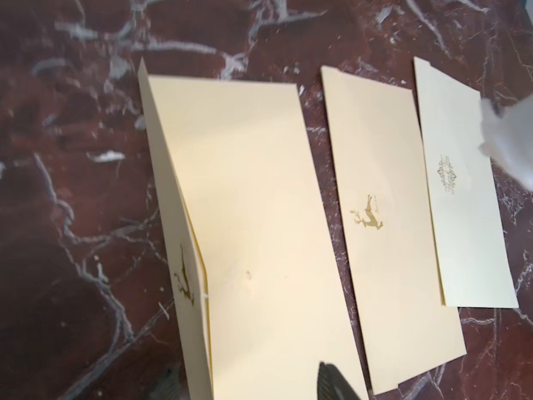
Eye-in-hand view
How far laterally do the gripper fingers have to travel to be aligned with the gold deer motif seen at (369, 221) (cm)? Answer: 9.3 cm to the right.
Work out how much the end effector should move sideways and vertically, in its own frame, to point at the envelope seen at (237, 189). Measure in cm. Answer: 0.5 cm to the left, 2.0 cm up.
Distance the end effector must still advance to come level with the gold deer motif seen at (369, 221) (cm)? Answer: 12.9 cm.
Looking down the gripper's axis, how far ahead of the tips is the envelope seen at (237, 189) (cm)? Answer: 10.2 cm.
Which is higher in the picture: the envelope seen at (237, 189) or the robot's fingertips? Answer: The envelope seen at (237, 189).
